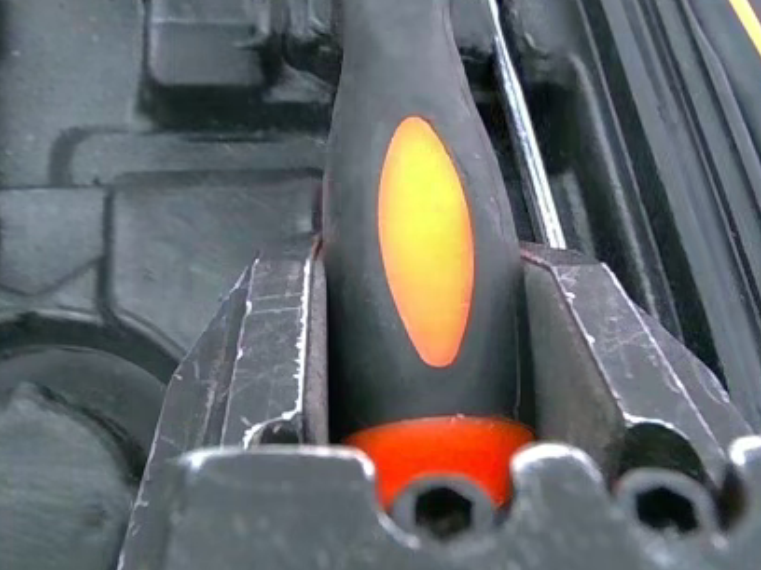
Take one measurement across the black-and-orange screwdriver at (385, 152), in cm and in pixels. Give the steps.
Actual size ≈ 2.0 cm
Opposite edges: (329, 156), (491, 146)
Size in the image = sqrt((491 - 329)^2 + (156 - 146)^2) = 162 px
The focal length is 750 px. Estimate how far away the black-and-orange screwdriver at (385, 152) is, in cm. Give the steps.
Distance = focal length * actual size / size in the image = 750 * 2.0 / 162 = 9.3 cm
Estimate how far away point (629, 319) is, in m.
0.075
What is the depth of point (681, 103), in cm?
13.6
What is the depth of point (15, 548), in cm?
9.8
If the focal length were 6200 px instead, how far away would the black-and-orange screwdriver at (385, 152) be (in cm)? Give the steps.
Distance = focal length * actual size / size in the image = 6200 * 2.0 / 162 = 76.5 cm
